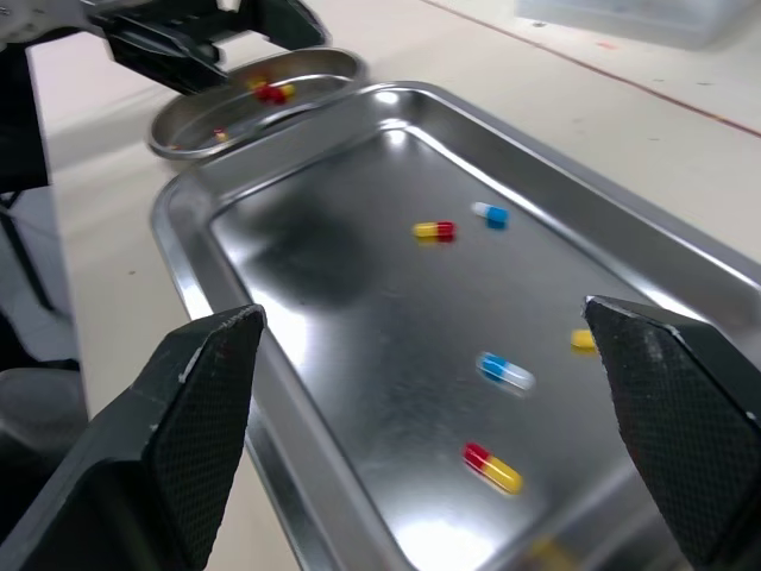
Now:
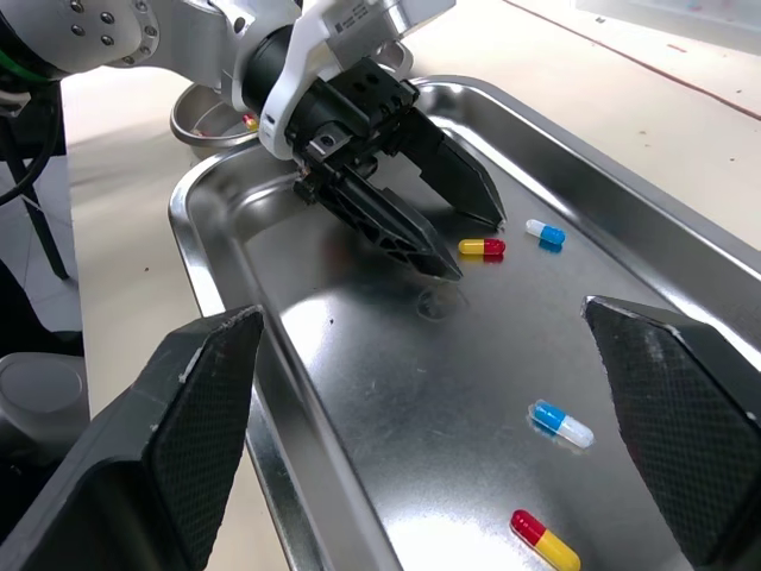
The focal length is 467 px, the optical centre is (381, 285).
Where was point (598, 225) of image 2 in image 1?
[537, 203]
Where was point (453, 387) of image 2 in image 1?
[412, 350]
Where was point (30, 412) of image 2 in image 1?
[28, 424]
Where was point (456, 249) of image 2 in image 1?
[410, 232]
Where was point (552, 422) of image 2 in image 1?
[497, 370]
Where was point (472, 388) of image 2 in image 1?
[429, 349]
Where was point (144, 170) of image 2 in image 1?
[125, 187]
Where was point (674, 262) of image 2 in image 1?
[600, 228]
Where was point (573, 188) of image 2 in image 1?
[514, 173]
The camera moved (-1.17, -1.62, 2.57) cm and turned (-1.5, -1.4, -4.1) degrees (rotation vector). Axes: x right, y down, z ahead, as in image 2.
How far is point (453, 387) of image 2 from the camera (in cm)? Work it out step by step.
Match in image 1: (412, 350)
Lens distortion: small
With the camera's turn undone = (412, 350) rotated by (1.5, 1.4, 4.1) degrees = (419, 340)
Disparity in y = 340 - 387 = -47 px
Pixels from centre = 340 - 285 = 55 px
Depth = (focal length * move down - pixels from centre * move ahead) / disparity = (467 * (-1.62) - 55 * 2.57) / (-47) = (-756.54 - 141.35) / (-47) = -897.89 / (-47) = 19.1 cm
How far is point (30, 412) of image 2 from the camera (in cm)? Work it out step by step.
Match in image 1: (28, 424)
Lens distortion: small
With the camera's turn undone = (28, 424) rotated by (1.5, 1.4, 4.1) degrees = (40, 384)
Disparity in y = 384 - 412 = -28 px
Pixels from centre = 384 - 285 = 99 px
Depth = (focal length * move down - pixels from centre * move ahead) / disparity = (467 * (-1.62) - 99 * 2.57) / (-28) = (-756.54 - 254.43) / (-28) = -1010.97 / (-28) = 36.1 cm
